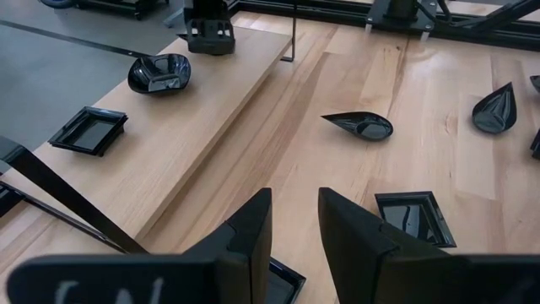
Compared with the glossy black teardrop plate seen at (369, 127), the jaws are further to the left in the image.
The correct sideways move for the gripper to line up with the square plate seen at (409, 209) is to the right.
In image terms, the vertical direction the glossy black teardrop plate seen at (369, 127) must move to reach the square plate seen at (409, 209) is down.
